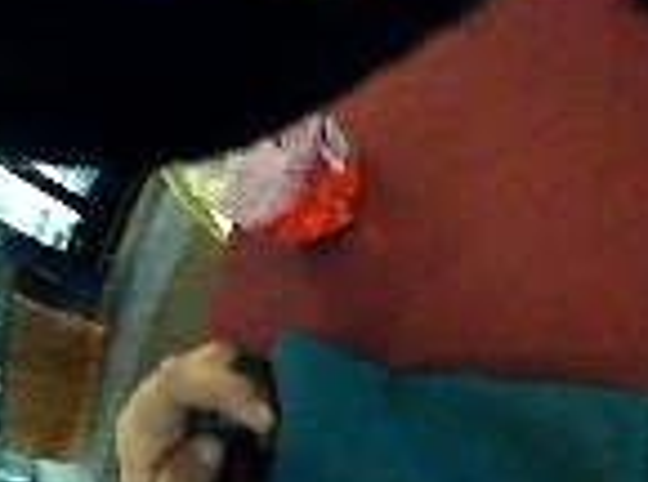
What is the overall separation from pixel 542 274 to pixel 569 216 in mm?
28

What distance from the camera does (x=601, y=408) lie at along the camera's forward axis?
0.067 m

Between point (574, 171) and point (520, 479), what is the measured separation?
125 millimetres

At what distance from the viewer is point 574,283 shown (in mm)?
98

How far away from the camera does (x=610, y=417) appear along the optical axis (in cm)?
6.4

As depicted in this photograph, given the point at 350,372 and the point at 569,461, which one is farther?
the point at 350,372

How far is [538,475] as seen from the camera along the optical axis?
0.069m

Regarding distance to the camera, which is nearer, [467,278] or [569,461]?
[569,461]

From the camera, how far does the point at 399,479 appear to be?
97 mm

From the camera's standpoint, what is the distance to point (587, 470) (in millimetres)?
60

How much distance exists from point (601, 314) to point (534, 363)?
0.101ft

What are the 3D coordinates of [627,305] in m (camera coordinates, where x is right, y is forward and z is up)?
(0.101, 0.081, -0.019)

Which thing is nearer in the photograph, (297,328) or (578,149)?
(578,149)

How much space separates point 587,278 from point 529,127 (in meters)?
0.087

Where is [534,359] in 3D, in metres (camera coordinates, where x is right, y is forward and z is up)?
(0.071, 0.097, -0.041)

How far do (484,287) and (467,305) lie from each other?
1.0 cm

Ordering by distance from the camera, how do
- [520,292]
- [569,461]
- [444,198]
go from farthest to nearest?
[444,198] → [520,292] → [569,461]

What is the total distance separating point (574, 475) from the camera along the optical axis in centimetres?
6.2

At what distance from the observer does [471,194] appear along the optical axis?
0.148 m

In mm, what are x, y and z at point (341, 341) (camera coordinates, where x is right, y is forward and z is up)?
(7, 162, -48)

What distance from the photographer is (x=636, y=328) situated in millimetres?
76

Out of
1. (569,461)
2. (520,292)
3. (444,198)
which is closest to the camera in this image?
(569,461)

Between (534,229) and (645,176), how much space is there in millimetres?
54
